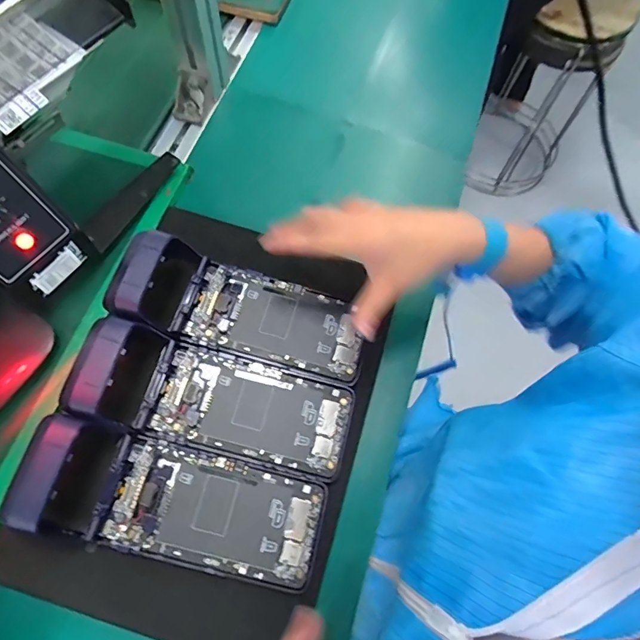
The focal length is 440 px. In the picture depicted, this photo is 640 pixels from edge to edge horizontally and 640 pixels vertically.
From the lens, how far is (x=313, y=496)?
351mm

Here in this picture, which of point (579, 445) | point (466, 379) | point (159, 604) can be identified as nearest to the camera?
point (579, 445)

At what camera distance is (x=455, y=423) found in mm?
332

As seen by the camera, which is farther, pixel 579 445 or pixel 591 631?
pixel 579 445

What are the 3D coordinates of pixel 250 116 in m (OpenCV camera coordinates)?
(-0.091, -0.268, 0.584)

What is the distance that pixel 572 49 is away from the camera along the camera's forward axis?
44.68 inches

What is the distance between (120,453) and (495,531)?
0.273 metres

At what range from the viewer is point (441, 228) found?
342 millimetres

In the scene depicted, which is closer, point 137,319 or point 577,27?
point 137,319

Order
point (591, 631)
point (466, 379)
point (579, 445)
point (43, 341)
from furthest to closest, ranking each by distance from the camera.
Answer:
point (466, 379) → point (43, 341) → point (579, 445) → point (591, 631)

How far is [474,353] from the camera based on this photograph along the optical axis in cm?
68.7

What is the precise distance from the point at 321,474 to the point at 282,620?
4.05 inches

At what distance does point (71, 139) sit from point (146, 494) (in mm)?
373

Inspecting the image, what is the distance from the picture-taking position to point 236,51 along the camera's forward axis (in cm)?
54.8

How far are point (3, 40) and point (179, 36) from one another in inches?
7.28

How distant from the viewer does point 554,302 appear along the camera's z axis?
0.352m

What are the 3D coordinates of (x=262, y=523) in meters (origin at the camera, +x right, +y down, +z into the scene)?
(-0.044, 0.156, 0.340)

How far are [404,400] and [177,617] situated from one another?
0.831 feet

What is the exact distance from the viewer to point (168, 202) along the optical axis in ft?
1.476

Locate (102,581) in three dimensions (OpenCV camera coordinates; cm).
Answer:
(-15.9, 19.1, 32.4)

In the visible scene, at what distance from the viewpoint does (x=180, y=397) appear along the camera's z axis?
1.207ft

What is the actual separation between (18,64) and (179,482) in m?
0.329

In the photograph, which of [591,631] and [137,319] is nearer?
[591,631]
